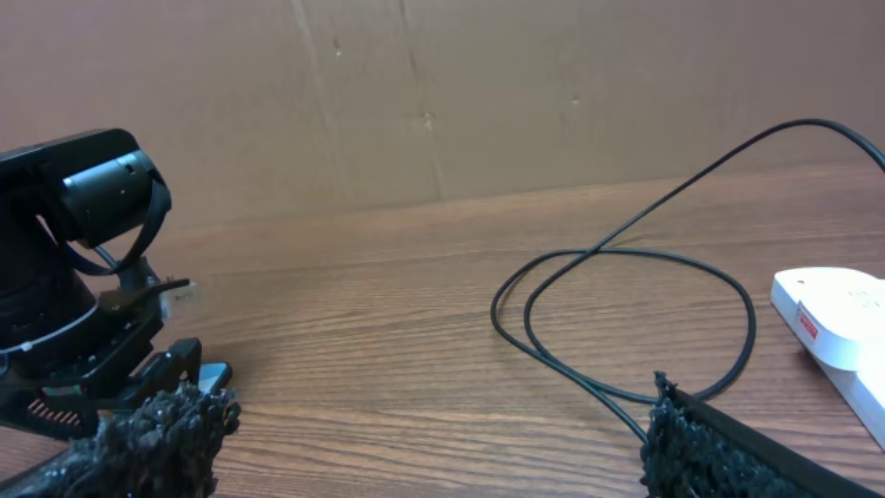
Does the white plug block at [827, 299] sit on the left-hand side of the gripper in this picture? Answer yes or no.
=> No.
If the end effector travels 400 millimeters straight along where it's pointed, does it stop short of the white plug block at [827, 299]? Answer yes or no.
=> No.
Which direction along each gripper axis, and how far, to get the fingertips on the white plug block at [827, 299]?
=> Right: 245 millimeters / down: 76 millimeters / forward: 172 millimeters.
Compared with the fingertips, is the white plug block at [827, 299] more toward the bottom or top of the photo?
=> Top.
